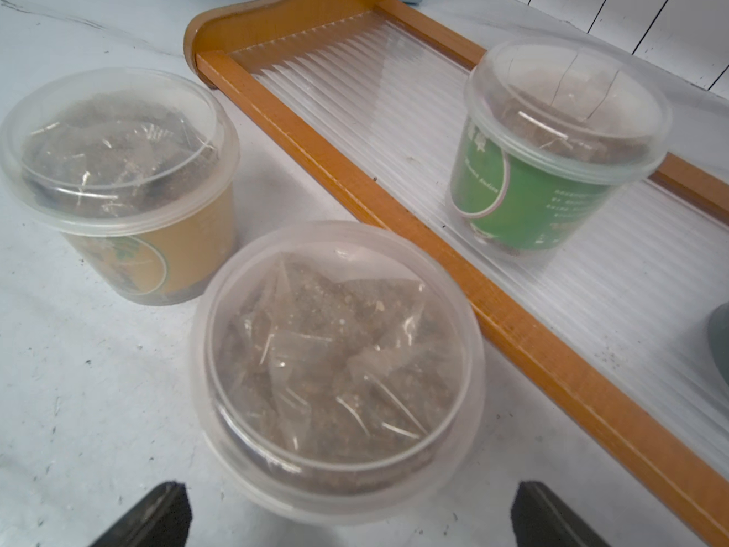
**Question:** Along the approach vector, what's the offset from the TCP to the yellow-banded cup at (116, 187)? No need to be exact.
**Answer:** 6 cm

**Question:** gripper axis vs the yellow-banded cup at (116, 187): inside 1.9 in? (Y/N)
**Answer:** N

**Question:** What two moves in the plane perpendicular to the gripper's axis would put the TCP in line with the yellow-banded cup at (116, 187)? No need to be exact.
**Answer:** 8 cm left, then 6 cm up

